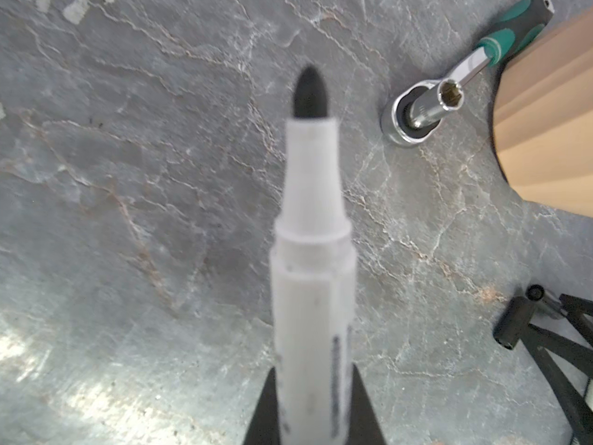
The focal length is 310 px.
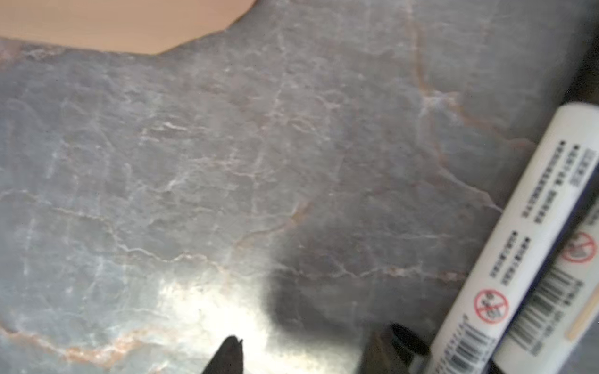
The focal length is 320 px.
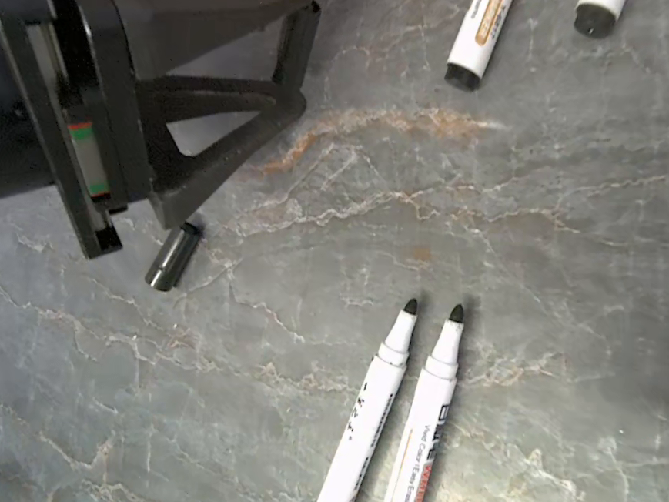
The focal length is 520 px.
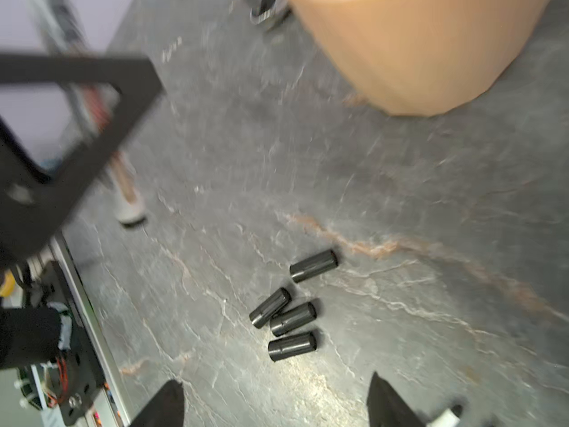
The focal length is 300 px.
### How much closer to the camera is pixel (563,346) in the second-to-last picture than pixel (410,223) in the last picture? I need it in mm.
38 millimetres

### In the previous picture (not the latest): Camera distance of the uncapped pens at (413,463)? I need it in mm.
approximately 184 millimetres

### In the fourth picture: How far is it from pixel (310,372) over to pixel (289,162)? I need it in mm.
approximately 155 millimetres

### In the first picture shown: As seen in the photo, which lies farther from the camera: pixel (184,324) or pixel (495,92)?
pixel (495,92)

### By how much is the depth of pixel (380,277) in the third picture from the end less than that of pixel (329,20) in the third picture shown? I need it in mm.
137 millimetres

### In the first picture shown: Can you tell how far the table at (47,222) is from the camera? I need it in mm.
approximately 115 millimetres

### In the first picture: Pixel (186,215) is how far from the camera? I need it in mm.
approximately 133 millimetres

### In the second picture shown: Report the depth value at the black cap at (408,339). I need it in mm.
approximately 108 millimetres

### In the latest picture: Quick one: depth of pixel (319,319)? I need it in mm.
approximately 220 millimetres

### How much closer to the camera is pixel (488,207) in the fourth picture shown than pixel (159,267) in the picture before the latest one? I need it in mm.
96 millimetres

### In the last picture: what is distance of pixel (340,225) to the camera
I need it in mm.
approximately 227 millimetres

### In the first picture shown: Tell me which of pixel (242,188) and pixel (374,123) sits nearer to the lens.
pixel (242,188)

